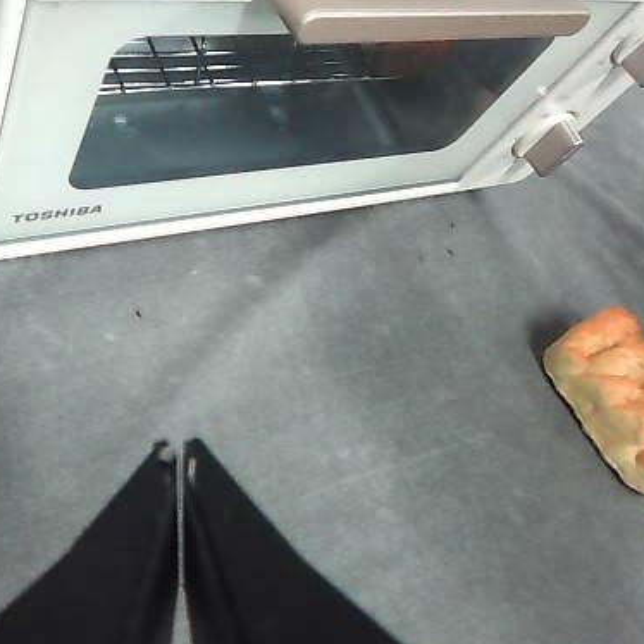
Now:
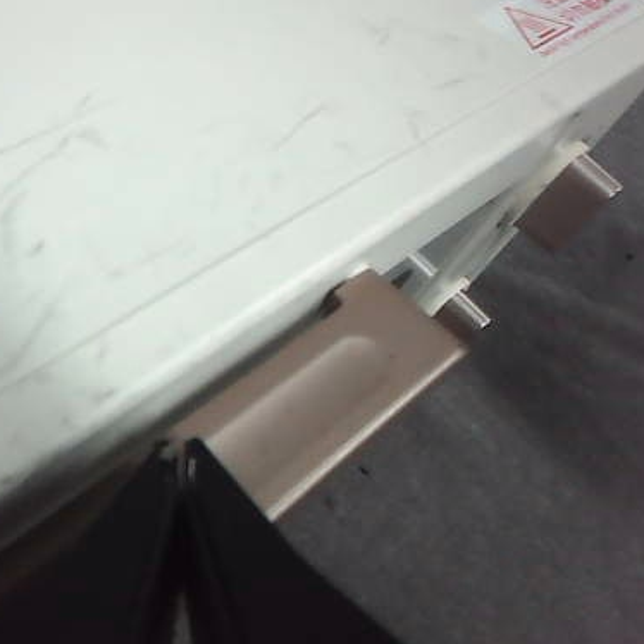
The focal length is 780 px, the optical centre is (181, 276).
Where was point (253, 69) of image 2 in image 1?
out of view
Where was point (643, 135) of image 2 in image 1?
out of view
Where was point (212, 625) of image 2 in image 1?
on the gripper
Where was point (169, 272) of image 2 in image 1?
out of view
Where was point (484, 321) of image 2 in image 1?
[577, 144]
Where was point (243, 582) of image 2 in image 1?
on the gripper
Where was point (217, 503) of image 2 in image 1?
on the gripper
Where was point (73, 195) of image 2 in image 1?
out of view
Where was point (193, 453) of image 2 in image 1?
on the gripper
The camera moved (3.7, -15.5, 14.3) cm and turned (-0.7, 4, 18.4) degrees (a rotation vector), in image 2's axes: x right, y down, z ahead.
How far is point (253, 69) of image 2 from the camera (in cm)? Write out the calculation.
Match in image 1: out of view, so can't triangulate
Depth by eye: about 17.4 cm
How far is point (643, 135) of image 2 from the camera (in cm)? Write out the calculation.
Match in image 1: out of view, so can't triangulate
Depth by eye: about 56.4 cm
